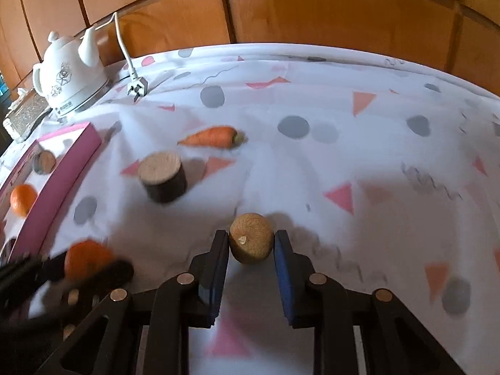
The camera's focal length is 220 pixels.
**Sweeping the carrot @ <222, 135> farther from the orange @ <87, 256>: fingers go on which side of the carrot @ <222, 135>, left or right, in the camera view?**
left

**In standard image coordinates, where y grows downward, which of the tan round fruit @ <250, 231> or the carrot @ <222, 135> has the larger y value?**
the tan round fruit

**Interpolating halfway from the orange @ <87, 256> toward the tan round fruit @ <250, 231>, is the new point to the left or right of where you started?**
right

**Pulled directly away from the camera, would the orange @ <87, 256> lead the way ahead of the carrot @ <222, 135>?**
no

